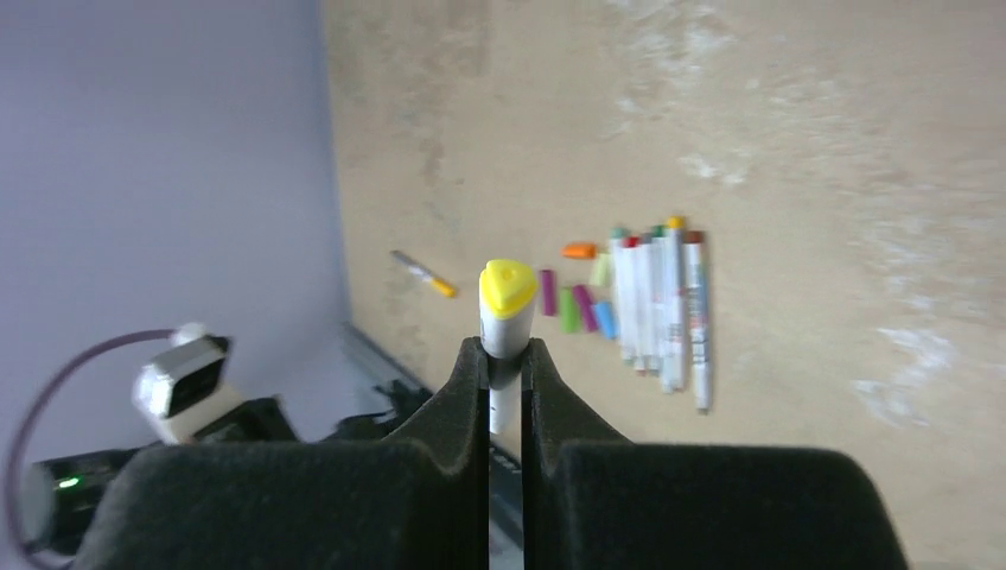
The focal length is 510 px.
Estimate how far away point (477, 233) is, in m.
0.544
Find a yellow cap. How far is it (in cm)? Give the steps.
Position in the image: (508, 282)
Edge pixels: (486, 266), (526, 305)
Span in the image = √((526 − 486)² + (305 − 266)²) = 56 px
Physical span ≈ 1.3 cm
Depth = focal length × physical span ÷ span in the image = 510 × 1.3 ÷ 56 = 11.8 cm
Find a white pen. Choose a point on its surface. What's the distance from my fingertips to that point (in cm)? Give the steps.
Where the fingertips would meet: pixel (507, 346), depth ≈ 15.0 cm
White pen: pixel (693, 238), depth ≈ 34.5 cm
Forward = object depth − fingertip depth = 34.5 − 15.0 = 19.5 cm
Right of the fingertips ≈ 12.3 cm
Down from the fingertips ≈ -5.2 cm
Straight-line distance = √(forward² + right² + down²) = √(19.5² + 12.3² + (-5.2)²) = 23.6 cm
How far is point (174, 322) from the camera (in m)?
0.749
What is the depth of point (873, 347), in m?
0.280
